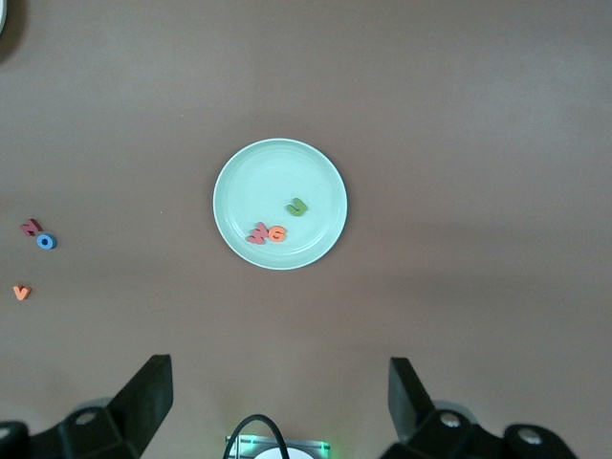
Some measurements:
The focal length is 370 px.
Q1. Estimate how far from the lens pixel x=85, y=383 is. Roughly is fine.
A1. 66 cm

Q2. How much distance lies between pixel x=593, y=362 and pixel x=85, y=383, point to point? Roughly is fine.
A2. 89 cm

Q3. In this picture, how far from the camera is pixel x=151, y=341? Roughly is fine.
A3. 64 cm

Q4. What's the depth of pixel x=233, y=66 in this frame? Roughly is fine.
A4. 52 cm

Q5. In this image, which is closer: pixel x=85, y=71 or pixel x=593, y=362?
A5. pixel x=85, y=71

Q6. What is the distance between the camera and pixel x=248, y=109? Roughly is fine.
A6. 53 cm

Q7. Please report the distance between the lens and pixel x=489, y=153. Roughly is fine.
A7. 54 cm

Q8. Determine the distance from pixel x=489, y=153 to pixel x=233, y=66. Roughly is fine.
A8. 39 cm

